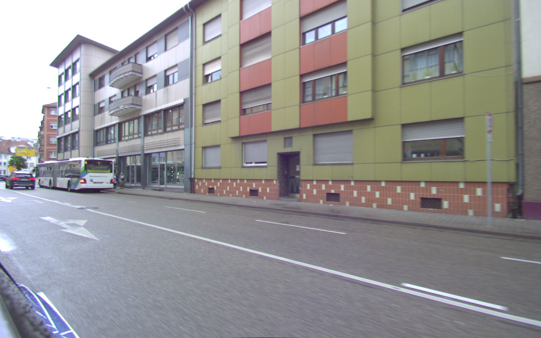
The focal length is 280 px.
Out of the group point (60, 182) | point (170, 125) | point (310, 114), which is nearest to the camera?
point (310, 114)

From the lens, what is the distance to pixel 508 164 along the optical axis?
921cm

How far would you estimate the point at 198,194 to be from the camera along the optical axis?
20.6 metres

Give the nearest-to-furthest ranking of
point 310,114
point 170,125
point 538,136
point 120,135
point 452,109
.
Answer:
point 538,136 < point 452,109 < point 310,114 < point 170,125 < point 120,135

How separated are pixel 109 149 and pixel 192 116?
16404 mm

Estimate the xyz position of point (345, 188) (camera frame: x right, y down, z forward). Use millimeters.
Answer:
(3683, 938, 13034)

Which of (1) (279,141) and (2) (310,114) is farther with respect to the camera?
(1) (279,141)

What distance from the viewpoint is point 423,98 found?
10.9 metres

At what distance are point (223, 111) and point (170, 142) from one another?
6.78 metres

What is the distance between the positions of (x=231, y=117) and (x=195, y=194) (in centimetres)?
661

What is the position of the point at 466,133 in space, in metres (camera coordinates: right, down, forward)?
(7.20, -1.23, 10.13)

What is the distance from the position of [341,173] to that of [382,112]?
3.14 metres

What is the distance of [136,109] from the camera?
27029 mm

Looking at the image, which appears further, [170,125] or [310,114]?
[170,125]

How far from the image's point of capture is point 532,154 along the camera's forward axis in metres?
8.89

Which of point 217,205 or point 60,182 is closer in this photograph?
point 217,205

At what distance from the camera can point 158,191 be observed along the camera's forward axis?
2395 centimetres

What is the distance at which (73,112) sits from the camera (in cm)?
3818

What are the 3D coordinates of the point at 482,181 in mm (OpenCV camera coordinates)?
(7455, 448, 9711)

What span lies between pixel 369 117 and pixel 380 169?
2.21 metres

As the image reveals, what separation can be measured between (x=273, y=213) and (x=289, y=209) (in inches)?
29.4

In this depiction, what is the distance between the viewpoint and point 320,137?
14.1m

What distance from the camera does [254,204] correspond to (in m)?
14.3
